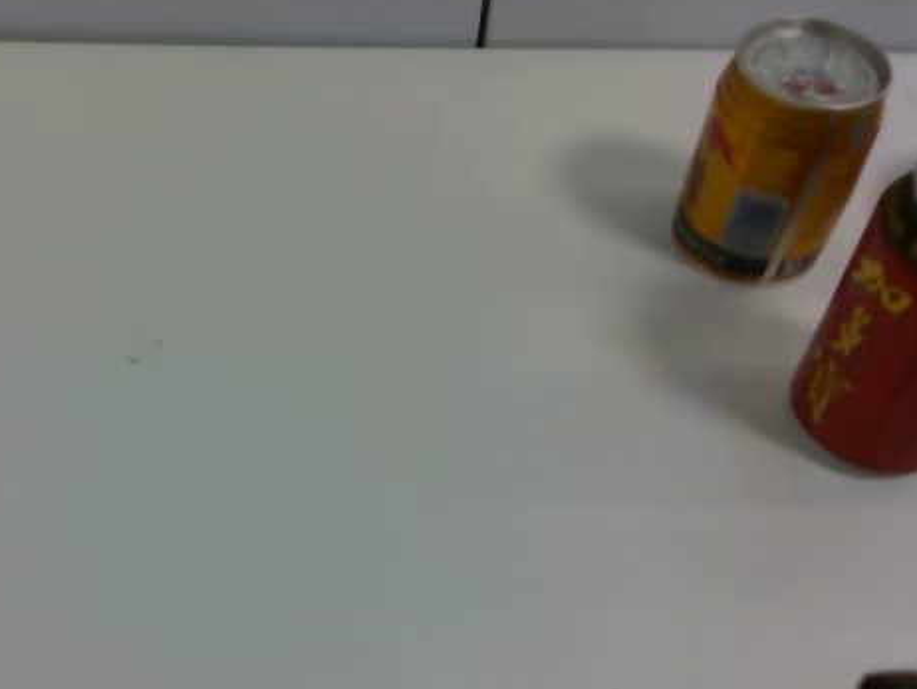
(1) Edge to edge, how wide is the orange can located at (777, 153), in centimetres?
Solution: Roughly 6.0 cm.
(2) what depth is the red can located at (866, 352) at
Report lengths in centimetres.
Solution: Roughly 40.3 cm.
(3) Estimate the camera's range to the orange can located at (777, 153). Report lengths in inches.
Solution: Roughly 17.9 in.
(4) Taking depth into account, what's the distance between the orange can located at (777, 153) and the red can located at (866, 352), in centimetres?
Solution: Roughly 9.3 cm.
